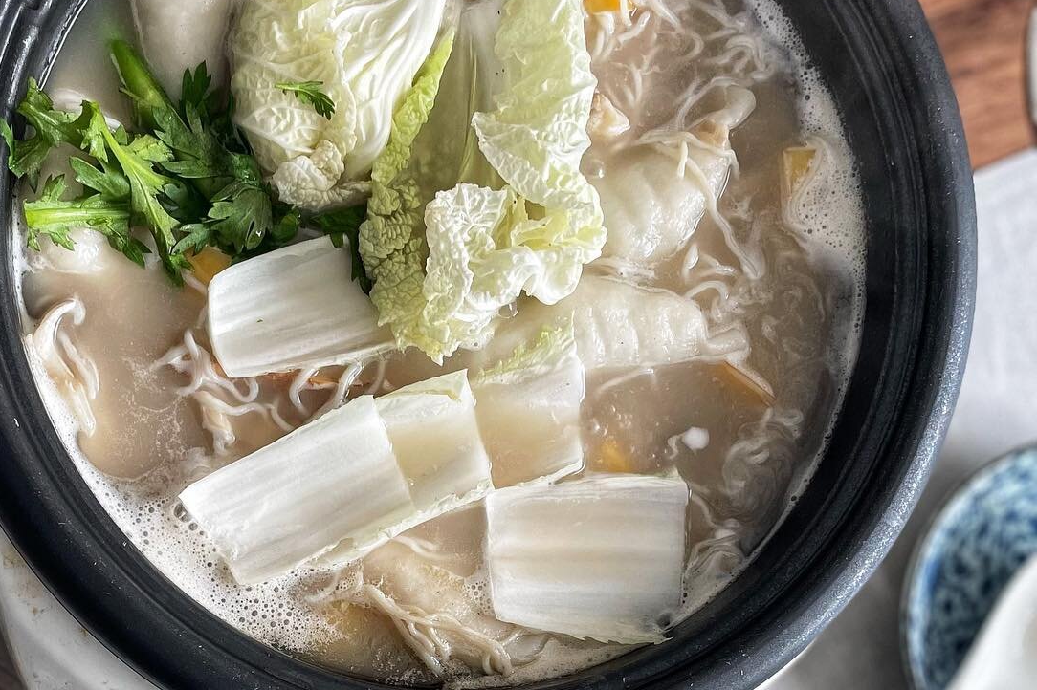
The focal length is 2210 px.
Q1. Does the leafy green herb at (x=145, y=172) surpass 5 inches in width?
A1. No

